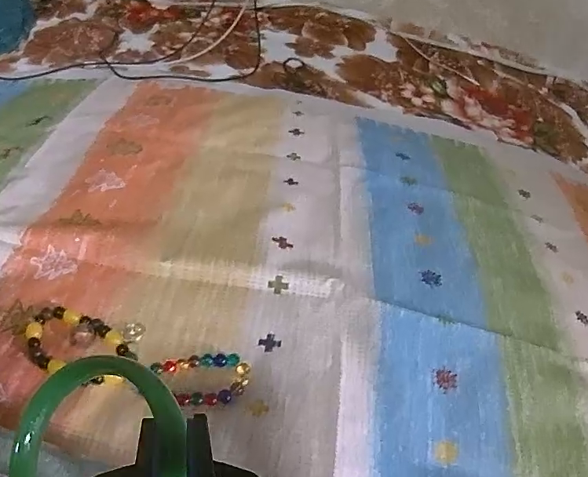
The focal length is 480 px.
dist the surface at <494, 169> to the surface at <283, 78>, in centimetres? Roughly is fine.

36cm.

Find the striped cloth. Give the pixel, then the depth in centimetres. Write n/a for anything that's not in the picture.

<418, 278>, 43cm

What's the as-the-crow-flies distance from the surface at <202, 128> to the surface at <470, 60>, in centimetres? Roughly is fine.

61cm.

